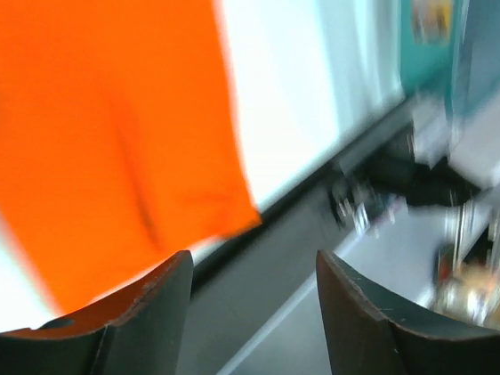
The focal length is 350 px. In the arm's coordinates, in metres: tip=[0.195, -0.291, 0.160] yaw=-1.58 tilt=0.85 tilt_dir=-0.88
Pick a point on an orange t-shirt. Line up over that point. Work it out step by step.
Orange t-shirt: pixel (104, 153)
Spot straight below the gripper: (118, 179)
Error right in the image ≈ -0.007 m
Error up in the image ≈ 0.020 m
Image right, in the arm's axes = (cos(yaw), sin(yaw)) = (cos(-1.58), sin(-1.58)) = (-0.009, -1.000)
Image up, in the arm's axes = (-sin(yaw), cos(yaw)) = (1.000, -0.009)
Move = error right · image right + error up · image up = -0.007 · (-0.009, -1.000) + 0.020 · (1.000, -0.009) = (0.020, 0.007) m
Goal = tip + move = (0.195, -0.291) + (0.020, 0.007) = (0.215, -0.284) m
Length of the move = √(0.020² + 0.007²) = 0.021 m
Lined up already (within 0.02 m)? 0.021 ≥ 0.02, so no
